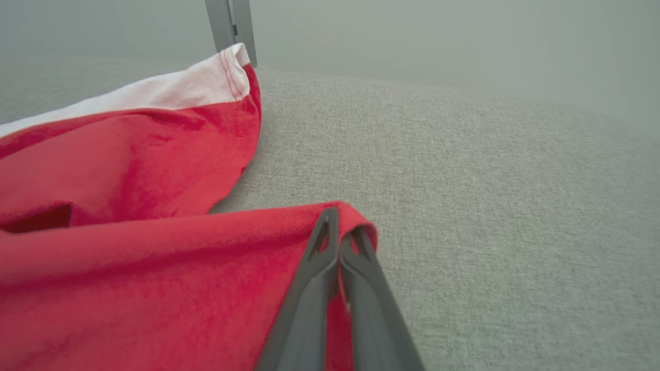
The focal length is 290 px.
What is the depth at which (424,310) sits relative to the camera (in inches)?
4.59

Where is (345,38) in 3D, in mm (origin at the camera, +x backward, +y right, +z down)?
(-520, 28, -263)

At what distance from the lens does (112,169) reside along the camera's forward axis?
12.6 cm

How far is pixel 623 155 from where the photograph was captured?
0.217m

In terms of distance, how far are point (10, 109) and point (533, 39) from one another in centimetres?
68.2

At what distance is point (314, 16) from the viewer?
502 millimetres

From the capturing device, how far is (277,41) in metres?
0.535

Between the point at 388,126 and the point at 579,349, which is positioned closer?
the point at 579,349

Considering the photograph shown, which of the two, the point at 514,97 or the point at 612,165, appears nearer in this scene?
the point at 612,165

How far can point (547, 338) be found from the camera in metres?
0.113

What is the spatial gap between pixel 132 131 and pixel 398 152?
0.155 meters

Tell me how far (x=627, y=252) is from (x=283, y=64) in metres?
0.554

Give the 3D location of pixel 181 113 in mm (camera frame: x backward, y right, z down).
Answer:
(-176, -91, -44)

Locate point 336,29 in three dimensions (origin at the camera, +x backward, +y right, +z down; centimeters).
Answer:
(-51.1, 1.3, -27.4)

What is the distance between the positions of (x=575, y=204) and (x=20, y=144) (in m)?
0.306

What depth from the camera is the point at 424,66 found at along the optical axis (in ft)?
1.773

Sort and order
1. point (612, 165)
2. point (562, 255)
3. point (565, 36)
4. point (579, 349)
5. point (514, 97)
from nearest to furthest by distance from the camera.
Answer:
point (579, 349)
point (562, 255)
point (612, 165)
point (514, 97)
point (565, 36)

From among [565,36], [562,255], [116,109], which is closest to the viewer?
[562,255]

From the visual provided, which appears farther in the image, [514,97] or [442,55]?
[442,55]

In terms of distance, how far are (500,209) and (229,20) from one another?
547 mm

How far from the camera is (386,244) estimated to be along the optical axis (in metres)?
0.137

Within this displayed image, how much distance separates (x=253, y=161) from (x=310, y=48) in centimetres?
43.7

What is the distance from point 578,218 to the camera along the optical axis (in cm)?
16.1
